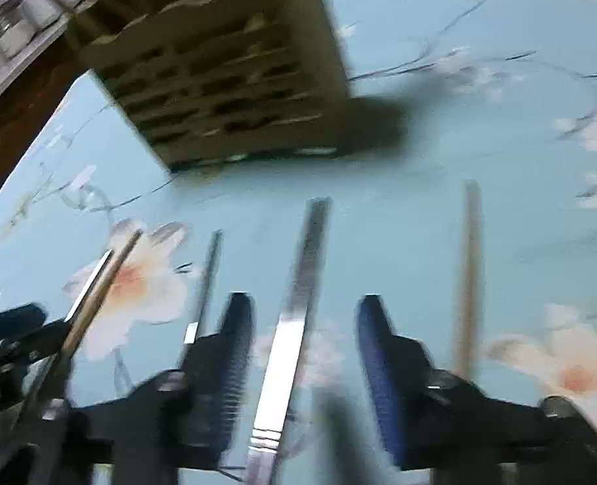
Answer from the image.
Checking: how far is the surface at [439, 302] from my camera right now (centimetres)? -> 15.9 centimetres
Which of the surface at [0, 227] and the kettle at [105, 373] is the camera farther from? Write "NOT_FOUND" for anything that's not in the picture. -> NOT_FOUND
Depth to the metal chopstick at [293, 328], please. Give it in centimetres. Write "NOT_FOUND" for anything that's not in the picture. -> 17.7 centimetres
